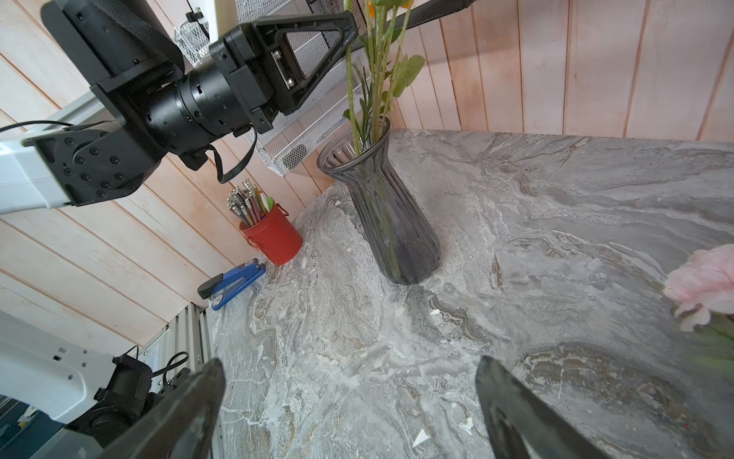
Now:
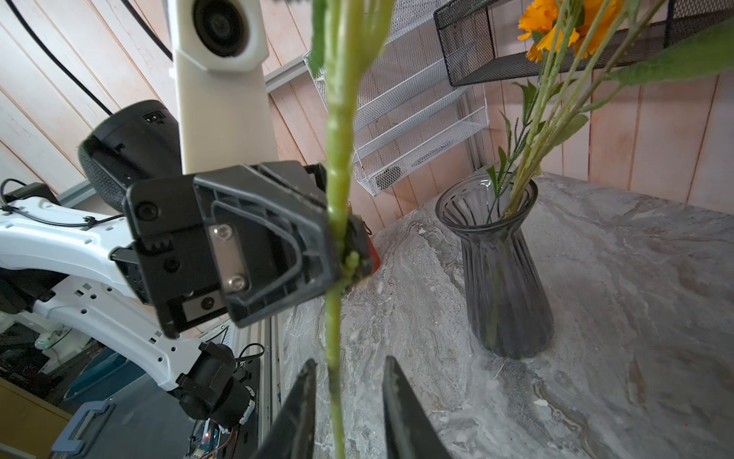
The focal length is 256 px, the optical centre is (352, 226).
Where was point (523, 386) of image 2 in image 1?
[422, 304]
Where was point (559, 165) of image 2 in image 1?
[439, 121]
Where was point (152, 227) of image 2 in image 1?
moved
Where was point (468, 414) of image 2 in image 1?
[382, 343]
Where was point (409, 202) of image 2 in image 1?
[326, 180]
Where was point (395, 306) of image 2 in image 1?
[318, 275]
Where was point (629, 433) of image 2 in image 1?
[492, 309]
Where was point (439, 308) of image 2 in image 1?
[355, 264]
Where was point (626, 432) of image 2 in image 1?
[490, 310]
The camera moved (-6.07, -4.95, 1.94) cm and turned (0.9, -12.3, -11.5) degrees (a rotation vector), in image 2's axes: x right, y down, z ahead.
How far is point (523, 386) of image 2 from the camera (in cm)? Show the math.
Same point in image 1: (422, 304)
Lens distortion: small, but non-square pixels can throw off triangulation
Depth by eye ≈ 31.6 cm
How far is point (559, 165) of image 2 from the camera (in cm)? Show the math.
Same point in image 1: (439, 121)
Lens distortion: small, but non-square pixels can throw off triangulation
Depth by eye ≈ 57.2 cm
